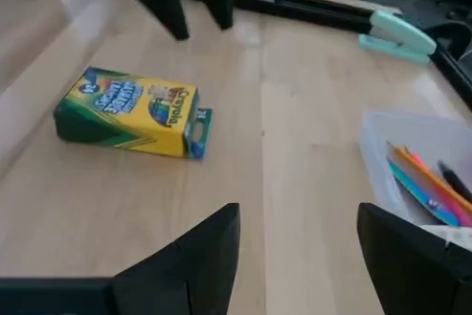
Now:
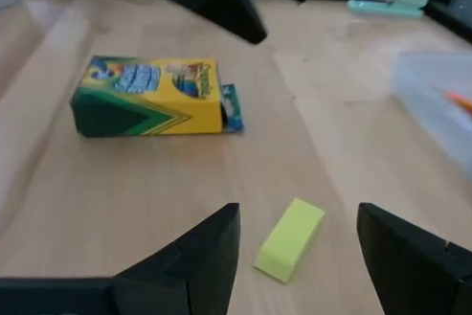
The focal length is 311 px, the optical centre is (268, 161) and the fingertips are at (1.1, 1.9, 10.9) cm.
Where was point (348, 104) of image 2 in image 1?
[313, 148]
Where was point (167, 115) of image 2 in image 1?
[134, 136]
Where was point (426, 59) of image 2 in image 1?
[397, 119]
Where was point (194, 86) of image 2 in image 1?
[166, 112]
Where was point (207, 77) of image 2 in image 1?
[181, 104]
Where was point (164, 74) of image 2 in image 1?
[144, 95]
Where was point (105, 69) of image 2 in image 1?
[93, 83]
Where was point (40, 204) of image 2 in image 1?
[8, 199]
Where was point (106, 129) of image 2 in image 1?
[82, 138]
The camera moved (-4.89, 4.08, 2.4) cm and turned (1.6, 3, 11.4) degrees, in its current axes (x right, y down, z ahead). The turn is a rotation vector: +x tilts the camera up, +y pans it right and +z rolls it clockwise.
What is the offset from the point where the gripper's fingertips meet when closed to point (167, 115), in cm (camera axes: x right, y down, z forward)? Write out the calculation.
In image 1: (134, 136)
Lens distortion: small
Without the rotation = (134, 136) rotated by (-1.6, -3, -11.4) degrees = (113, 173)
Shift in y = 173 - 115 = 58 px
Pixels from centre = 173 - 161 = 12 px
Depth = (focal length × move down - pixels from centre × move ahead) / shift = (311 × 4.08 - 12 × 2.4) / 58 = (1268.88 - 28.8) / 58 = 1240.08 / 58 = 21.4 cm
Right of the camera = (x - centre x) × depth / focal length = (167 - 268) × 21.4 / 311 = -6.9 cm
Down from the camera = (y - centre y) × depth / focal length = (115 - 161) × 21.4 / 311 = -3.2 cm
Offset = (right, down, depth) - fingertips = (-6.9, -3.2, 21.4) - (1.1, 1.9, 10.9) = (-8.0, -5.1, 10.5) cm
Would closing now pinch that exact spot? no
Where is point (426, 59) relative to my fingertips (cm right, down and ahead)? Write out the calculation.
In image 1: (397, 119)
Lens distortion: small
Without the rotation = (397, 119) rotated by (-1.6, -3, -11.4) degrees = (368, 106)
Shift in x = 368 - 426 = -58 px
Pixels from centre = 368 - 268 = 100 px
Depth = (focal length × move right - pixels from centre × move ahead) / shift = (311 × (-4.89) - 100 × 2.4) / (-58) = (-1520.79 - 240) / (-58) = -1760.79 / (-58) = 30.4 cm
Right of the camera ≈ 15.7 cm
Down from the camera ≈ -10.0 cm
Offset = (right, down, depth) - fingertips = (15.7, -10.0, 30.4) - (1.1, 1.9, 10.9) = (14.6, -11.9, 19.5) cm
Would closing now pinch that exact spot? no
